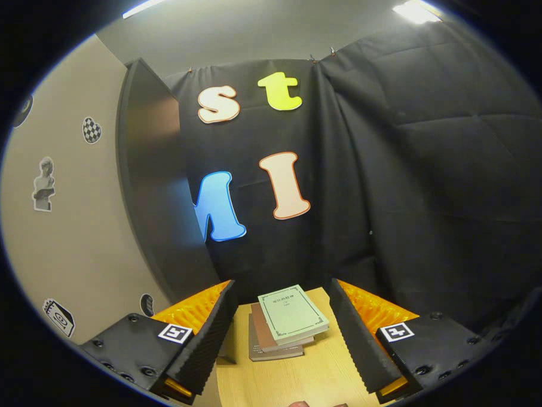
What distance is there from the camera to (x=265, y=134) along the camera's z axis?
0.76 meters

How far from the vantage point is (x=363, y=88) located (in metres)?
0.59

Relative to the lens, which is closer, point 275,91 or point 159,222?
point 159,222

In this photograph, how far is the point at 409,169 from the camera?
530mm

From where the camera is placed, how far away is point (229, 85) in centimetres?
72.4

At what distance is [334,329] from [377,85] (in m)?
1.05

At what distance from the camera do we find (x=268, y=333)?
484 millimetres

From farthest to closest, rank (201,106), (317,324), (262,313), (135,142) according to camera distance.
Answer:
(201,106), (262,313), (317,324), (135,142)

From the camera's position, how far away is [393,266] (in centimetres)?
63.8

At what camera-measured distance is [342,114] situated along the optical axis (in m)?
0.73

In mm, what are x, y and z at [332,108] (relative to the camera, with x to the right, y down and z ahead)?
(272, -494, 737)

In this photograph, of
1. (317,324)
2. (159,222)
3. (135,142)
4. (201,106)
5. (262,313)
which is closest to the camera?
(135,142)

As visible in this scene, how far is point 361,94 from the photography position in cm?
60.6

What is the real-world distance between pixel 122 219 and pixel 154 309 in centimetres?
17.4

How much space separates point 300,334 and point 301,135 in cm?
84.3

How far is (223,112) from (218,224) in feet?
1.77

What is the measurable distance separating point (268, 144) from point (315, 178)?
0.844ft

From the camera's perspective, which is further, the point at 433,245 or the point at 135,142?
the point at 433,245

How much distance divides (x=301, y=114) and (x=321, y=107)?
0.10m

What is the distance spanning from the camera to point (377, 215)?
0.68m

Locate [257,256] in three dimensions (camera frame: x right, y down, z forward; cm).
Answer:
(-5.9, 25.1, 77.3)

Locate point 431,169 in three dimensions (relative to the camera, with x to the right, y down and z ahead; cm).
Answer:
(52.0, -13.1, 45.4)
